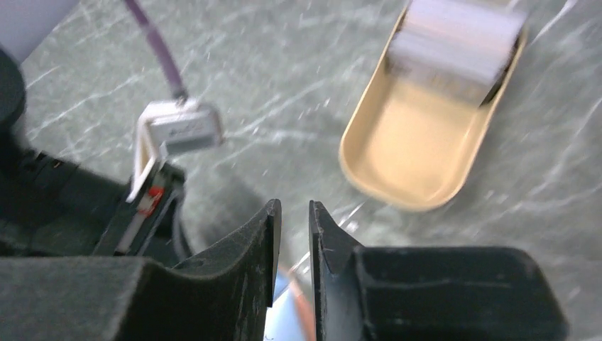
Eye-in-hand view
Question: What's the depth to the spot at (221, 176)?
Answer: Roughly 33.7 centimetres

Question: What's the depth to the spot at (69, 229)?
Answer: Roughly 18.2 centimetres

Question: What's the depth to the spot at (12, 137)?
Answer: Roughly 14.3 centimetres

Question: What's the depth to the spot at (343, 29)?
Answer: Roughly 33.3 centimetres

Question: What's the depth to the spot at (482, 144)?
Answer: Roughly 27.6 centimetres

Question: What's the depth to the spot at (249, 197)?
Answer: Roughly 32.4 centimetres

